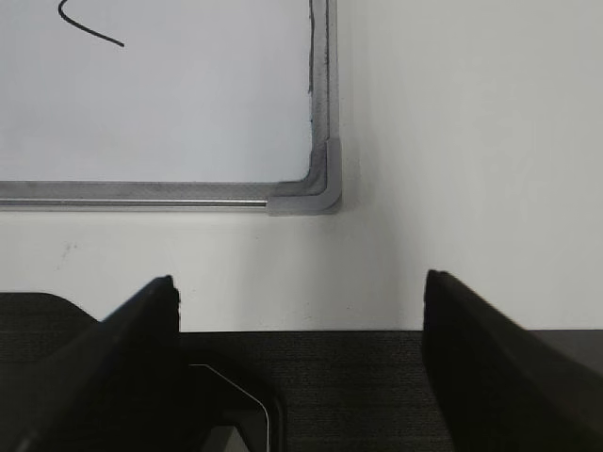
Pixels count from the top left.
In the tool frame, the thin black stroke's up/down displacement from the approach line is 6.0 cm up.
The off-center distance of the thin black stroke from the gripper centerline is 15.6 cm to the left.
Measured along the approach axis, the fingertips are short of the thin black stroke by 25.2 cm.
